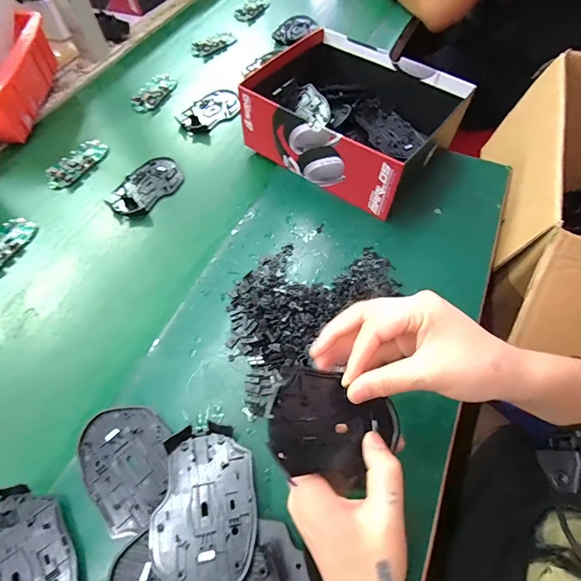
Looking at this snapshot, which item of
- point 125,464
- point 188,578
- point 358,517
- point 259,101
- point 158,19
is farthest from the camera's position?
point 158,19

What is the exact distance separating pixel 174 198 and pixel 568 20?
1124 mm

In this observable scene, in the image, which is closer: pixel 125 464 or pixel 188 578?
pixel 188 578

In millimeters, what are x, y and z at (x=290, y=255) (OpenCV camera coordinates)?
(0, -41, 429)

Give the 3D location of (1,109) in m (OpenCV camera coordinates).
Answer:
(-0.393, -0.246, 0.493)

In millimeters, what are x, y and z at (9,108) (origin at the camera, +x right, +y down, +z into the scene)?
(-392, -254, 505)

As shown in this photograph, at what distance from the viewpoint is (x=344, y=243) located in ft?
1.442

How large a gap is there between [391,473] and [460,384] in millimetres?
74

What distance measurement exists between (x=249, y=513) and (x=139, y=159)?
476 mm

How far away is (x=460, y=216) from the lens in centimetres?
46.1

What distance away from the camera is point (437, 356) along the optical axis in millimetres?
242

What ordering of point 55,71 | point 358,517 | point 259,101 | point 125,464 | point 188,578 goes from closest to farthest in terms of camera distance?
point 358,517 < point 188,578 < point 125,464 < point 259,101 < point 55,71

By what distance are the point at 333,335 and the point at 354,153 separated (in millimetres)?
231

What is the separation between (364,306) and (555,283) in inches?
8.87

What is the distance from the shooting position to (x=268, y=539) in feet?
0.885

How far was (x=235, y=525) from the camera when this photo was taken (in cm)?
27.2

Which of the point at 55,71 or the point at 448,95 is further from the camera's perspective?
the point at 55,71

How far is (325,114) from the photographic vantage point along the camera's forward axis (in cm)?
46.1

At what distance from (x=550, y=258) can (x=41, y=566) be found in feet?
1.683

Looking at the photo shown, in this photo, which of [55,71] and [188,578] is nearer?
[188,578]

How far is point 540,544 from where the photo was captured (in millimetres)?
344

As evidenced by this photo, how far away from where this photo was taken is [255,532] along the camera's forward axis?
27.2 centimetres

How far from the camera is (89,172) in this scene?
520mm
